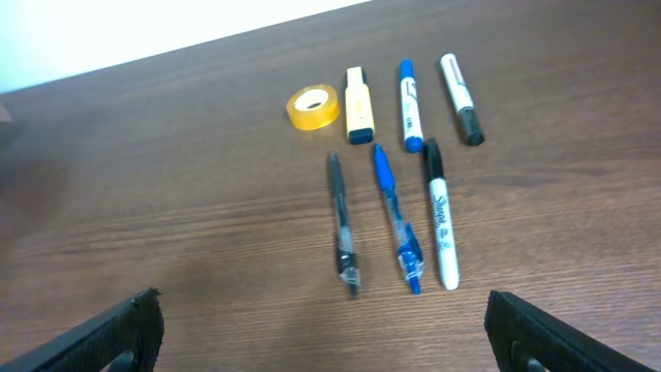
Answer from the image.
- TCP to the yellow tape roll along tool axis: 0.290 metres
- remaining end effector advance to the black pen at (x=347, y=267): 0.116 metres
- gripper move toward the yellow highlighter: 0.029 metres to the right / 0.012 metres up / 0.292 metres forward
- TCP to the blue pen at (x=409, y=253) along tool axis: 0.117 metres
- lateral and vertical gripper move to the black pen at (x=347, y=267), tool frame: 0.013 metres to the right / 0.077 metres down
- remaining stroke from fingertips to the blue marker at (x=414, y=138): 0.213 metres
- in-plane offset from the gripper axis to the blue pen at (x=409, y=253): 0.055 metres to the right / 0.066 metres down
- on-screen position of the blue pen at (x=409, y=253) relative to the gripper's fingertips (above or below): above
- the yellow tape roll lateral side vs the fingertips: left
